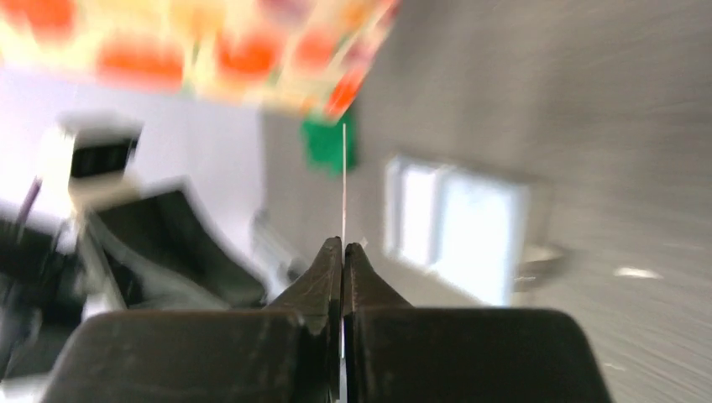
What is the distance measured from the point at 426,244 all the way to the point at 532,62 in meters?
0.158

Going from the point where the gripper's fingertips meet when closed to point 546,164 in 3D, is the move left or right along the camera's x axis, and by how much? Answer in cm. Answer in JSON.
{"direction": "right", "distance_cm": 12.4}

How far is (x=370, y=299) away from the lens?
0.280 ft

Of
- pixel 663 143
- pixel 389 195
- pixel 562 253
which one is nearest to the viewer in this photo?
pixel 663 143

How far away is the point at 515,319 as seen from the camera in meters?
0.034

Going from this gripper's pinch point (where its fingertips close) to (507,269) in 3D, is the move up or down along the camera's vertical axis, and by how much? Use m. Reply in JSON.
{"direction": "down", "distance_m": 0.028}

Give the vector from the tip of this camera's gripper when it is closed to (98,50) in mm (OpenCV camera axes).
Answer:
(-115, -90, 18)

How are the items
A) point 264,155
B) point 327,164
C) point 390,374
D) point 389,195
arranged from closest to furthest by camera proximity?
1. point 390,374
2. point 389,195
3. point 327,164
4. point 264,155

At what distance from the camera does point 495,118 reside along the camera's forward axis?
246 mm

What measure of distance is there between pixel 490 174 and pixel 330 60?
0.445ft

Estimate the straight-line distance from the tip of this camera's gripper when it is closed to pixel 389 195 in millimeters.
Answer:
203

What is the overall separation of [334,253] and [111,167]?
0.798 feet

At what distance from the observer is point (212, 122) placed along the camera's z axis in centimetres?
70.0

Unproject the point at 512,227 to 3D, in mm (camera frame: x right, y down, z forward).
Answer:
(112, 15, 251)

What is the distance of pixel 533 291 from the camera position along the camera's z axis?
0.249 metres

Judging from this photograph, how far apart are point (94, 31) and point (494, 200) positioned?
0.248 meters

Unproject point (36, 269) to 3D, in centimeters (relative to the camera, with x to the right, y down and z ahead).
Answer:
(-24.1, 4.9, 27.5)

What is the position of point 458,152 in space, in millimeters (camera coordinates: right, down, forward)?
(82, -41, 277)

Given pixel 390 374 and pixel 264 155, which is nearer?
pixel 390 374

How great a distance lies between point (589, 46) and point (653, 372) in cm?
18.3

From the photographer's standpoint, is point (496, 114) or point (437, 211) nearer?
point (496, 114)

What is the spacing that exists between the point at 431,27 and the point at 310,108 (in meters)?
0.114

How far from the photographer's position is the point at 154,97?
24.90 inches

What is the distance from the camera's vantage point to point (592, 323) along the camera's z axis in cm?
22.1

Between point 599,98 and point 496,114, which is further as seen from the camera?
point 496,114

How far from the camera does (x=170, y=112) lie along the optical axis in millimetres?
654

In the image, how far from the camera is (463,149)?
27.4cm
